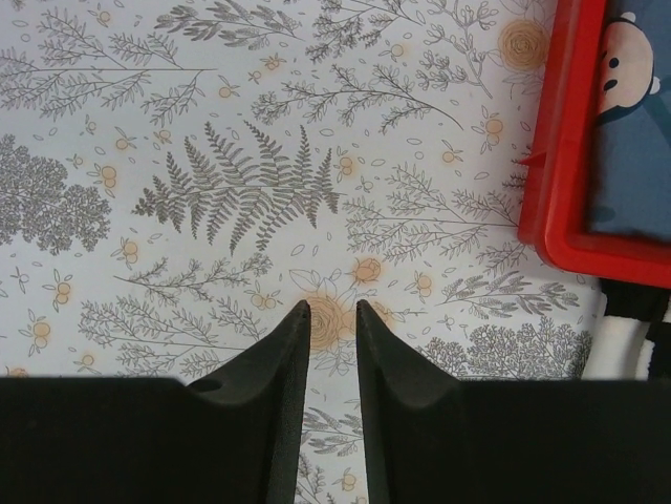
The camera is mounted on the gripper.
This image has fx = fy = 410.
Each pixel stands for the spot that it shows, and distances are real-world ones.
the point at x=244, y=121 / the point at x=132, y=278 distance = 148 mm
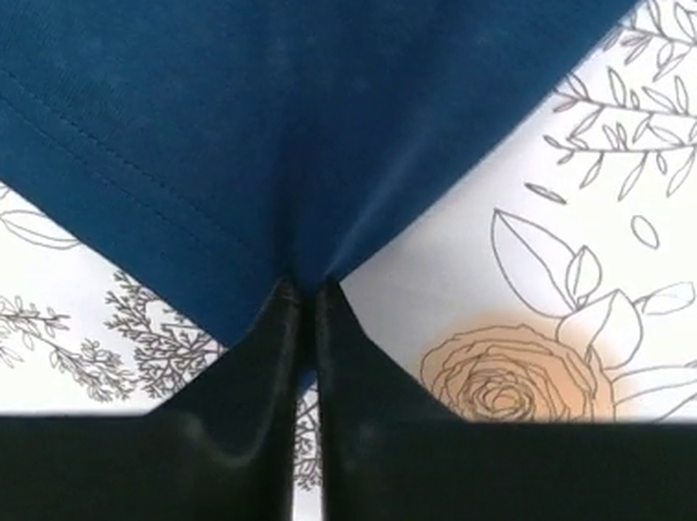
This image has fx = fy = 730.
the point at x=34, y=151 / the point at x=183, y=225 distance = 36 mm
